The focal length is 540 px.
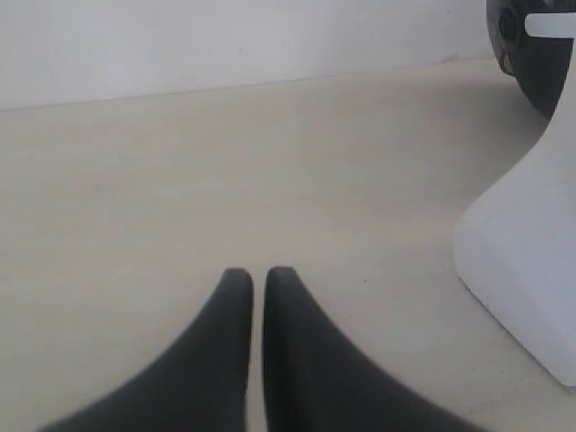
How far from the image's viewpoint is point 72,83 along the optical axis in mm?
590

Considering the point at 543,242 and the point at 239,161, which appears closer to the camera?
the point at 543,242

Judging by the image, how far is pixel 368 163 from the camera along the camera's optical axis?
44.3cm

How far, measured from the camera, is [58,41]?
22.17 inches

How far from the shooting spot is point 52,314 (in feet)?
1.039

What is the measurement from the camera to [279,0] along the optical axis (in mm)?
587

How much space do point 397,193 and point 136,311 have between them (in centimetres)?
20.1

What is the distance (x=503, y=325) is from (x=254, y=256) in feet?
0.483

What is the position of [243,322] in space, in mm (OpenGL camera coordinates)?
(-7, -18, -92)

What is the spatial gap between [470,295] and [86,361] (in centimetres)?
20.8

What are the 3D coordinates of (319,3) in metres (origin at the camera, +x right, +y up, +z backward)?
(0.035, 0.237, -0.598)

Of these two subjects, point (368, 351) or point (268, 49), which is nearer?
point (368, 351)

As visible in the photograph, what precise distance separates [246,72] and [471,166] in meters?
0.302

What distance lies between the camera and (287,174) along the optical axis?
0.435 meters

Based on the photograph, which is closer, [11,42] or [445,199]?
[445,199]

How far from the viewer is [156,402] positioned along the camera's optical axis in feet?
0.213

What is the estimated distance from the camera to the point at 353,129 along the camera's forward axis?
1.638 ft
